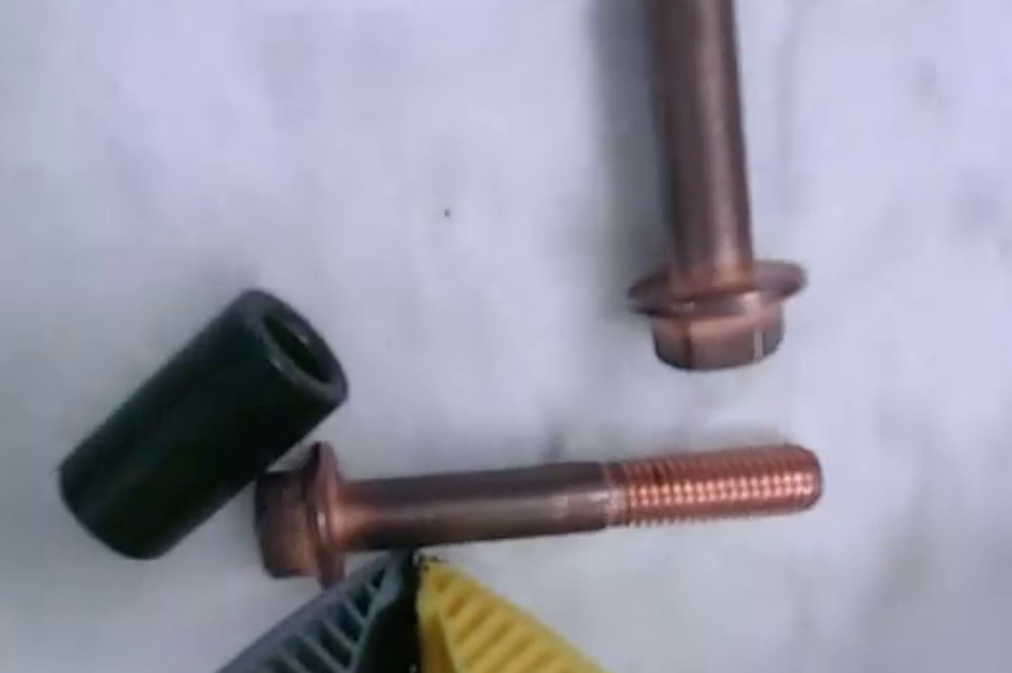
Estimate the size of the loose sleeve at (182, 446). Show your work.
Real size ≈ 3.8 cm
Endpoints: (90, 531), (312, 329)
Apparent size = √((312 - 90)² + (531 - 329)²) = 300 px
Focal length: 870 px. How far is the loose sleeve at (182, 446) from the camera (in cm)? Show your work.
Distance from the camera = focal length × real size / apparent size = 870 × 3.8 / 300 = 11.0 cm
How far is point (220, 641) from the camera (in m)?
0.136
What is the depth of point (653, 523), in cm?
12.1
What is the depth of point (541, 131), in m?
0.108
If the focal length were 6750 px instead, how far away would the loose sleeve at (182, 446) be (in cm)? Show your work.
Distance from the camera = focal length × real size / apparent size = 6750 × 3.8 / 300 = 85.5 cm
